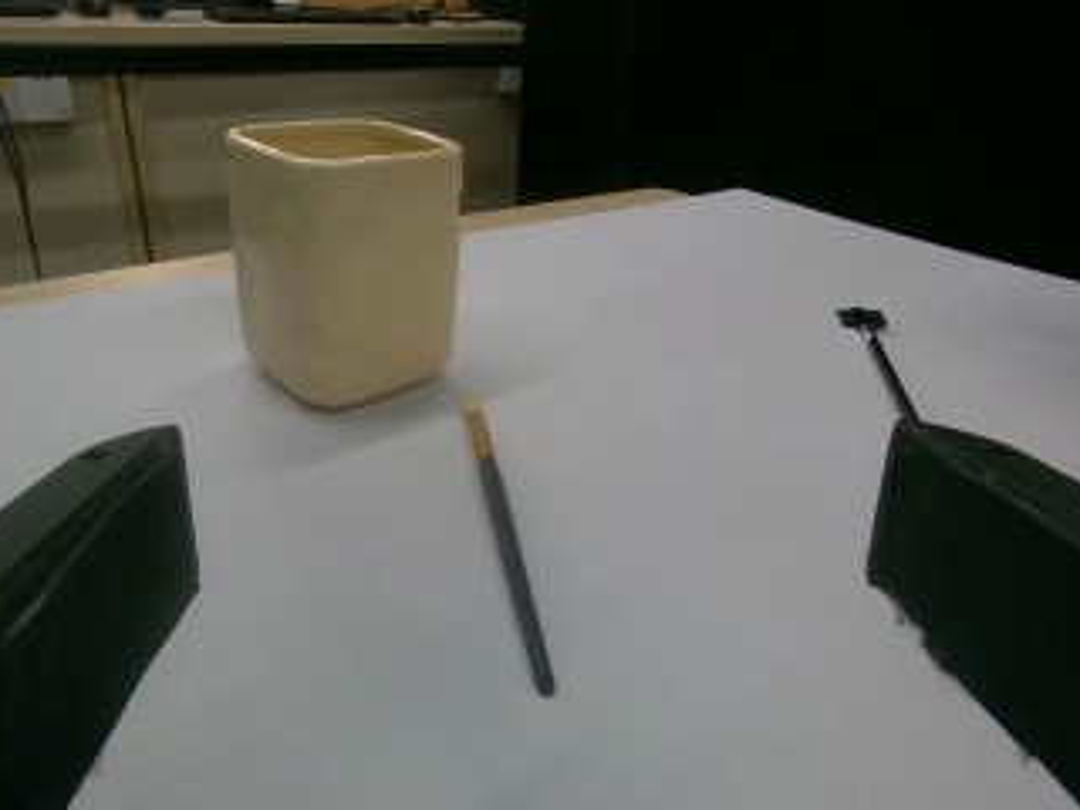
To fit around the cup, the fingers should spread 98 millimeters.
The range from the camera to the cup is 288 millimeters.
